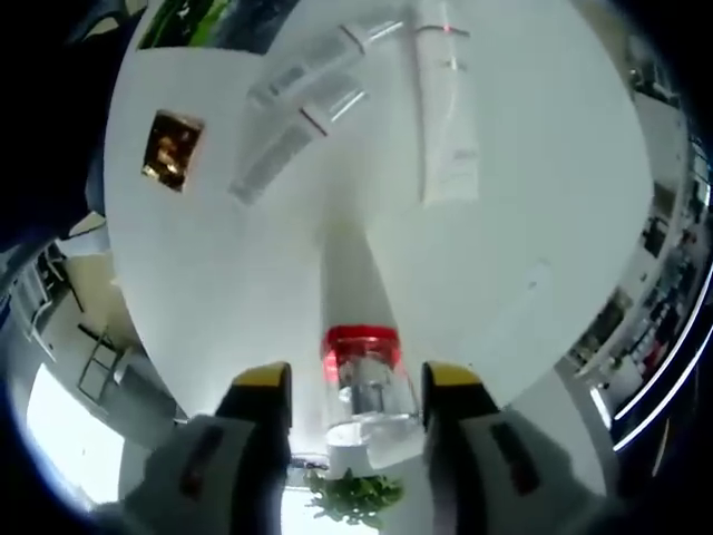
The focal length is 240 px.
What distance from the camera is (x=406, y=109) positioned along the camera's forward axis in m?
0.15

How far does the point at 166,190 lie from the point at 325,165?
0.16 m

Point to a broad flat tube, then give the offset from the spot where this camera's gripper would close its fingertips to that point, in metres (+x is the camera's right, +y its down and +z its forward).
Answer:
(447, 106), offset (0.066, -0.189, 0.026)

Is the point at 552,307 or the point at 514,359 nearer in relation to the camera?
the point at 552,307

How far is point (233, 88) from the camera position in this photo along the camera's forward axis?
0.13 meters

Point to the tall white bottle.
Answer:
[354,292]

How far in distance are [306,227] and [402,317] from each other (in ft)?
0.52

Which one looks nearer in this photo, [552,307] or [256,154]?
[256,154]

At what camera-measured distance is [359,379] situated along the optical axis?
90mm

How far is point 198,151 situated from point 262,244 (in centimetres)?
10.8

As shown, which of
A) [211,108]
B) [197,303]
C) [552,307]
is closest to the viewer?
[211,108]

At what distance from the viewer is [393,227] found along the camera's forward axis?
0.21 m

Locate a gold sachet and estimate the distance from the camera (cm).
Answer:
(169, 148), 14.0 cm

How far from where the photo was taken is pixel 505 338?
0.35 meters

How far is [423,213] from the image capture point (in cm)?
20.7

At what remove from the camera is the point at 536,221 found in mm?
225

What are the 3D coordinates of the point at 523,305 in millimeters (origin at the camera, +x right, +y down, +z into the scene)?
(276, 69, 310)

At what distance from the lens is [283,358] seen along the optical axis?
30.4 centimetres

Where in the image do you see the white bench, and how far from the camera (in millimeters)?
(535,178), 194 millimeters

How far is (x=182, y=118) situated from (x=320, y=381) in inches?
15.61

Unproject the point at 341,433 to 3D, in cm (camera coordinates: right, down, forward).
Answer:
(-0.6, 7.0, 7.9)
